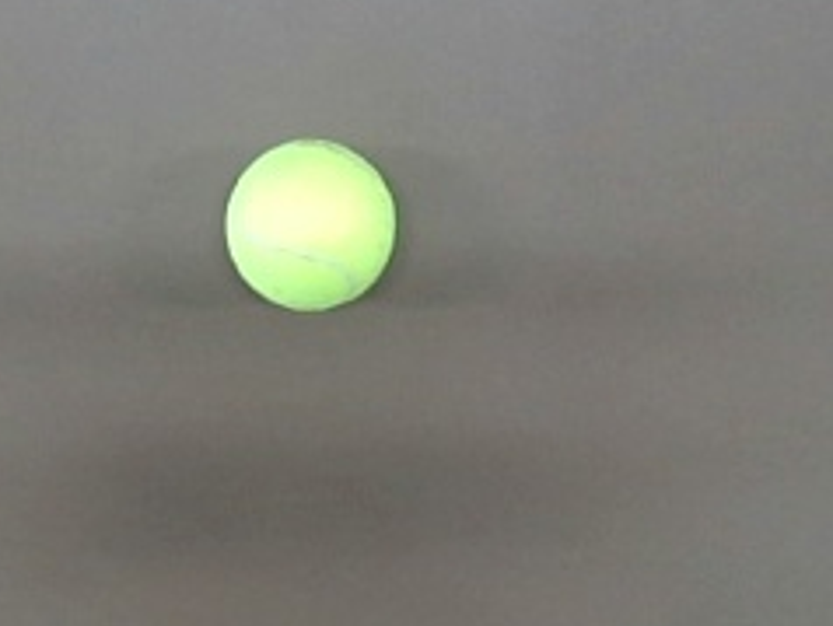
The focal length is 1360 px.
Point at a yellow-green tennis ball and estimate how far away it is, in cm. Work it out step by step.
Pixel: (306, 215)
Endpoints: (225, 225), (393, 225)
Size in the image = 393 - 225 = 168 px
True size ~ 6.4 cm
Depth = focal length * true size / size in the image = 1360 * 6.4 / 168 = 51.8 cm
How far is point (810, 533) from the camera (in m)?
0.580
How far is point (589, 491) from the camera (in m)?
0.580
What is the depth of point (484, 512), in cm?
58.3
